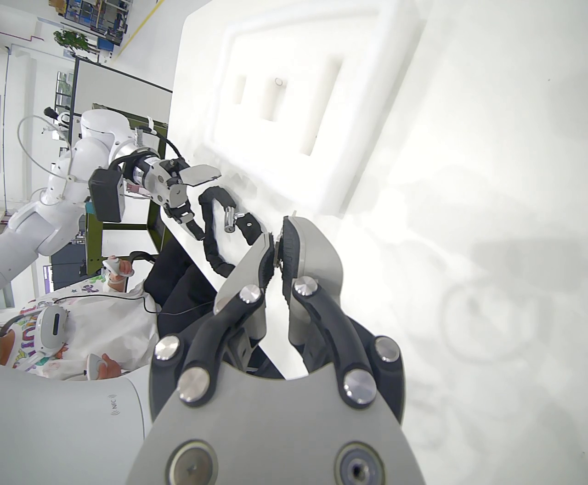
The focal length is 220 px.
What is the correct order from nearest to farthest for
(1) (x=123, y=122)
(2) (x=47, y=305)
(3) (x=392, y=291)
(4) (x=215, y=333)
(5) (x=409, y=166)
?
(4) (x=215, y=333) < (5) (x=409, y=166) < (3) (x=392, y=291) < (1) (x=123, y=122) < (2) (x=47, y=305)

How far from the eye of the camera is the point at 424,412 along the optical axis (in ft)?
0.652

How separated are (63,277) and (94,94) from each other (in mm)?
4238

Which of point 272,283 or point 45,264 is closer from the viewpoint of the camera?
point 272,283

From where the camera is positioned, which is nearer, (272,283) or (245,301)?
(245,301)

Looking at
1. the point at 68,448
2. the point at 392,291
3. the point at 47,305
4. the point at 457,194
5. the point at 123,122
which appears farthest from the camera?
the point at 47,305

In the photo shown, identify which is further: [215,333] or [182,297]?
[182,297]

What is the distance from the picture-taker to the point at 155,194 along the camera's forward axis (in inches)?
14.29

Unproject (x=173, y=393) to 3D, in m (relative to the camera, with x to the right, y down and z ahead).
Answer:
(-0.029, 0.041, 0.056)

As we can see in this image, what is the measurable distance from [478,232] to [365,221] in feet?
0.327

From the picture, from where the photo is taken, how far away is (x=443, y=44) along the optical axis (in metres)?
0.170

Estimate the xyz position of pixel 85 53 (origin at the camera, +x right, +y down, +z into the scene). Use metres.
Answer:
(-4.407, -4.081, 4.433)

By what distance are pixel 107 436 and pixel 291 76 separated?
1.837ft

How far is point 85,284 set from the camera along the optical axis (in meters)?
0.869

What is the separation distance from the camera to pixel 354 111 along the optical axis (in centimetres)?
19.8

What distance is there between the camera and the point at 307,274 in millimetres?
90

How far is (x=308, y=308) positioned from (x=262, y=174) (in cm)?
24.9

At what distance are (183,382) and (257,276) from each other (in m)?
0.050

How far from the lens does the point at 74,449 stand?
0.862 ft

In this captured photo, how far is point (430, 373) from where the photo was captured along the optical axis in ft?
0.642

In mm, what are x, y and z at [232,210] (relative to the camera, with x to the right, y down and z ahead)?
(-91, -45, 387)

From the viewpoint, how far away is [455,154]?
17.3cm

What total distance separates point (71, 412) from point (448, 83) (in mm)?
622
